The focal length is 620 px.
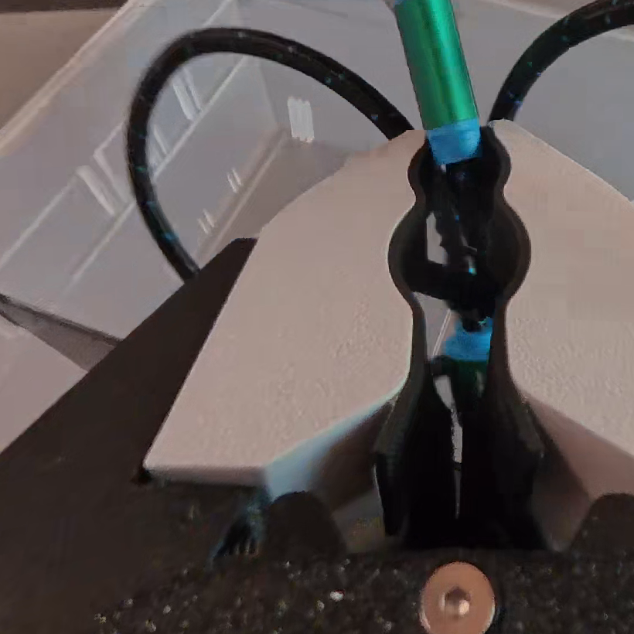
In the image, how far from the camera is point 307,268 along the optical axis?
9.2 centimetres

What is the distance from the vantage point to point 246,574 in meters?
0.061

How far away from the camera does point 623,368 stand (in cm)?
7.2

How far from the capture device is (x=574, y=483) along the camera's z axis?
0.231ft

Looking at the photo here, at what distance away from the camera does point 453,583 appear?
5.7 cm

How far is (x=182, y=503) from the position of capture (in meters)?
0.071

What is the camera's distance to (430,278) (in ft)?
0.370

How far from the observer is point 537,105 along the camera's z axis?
0.219m
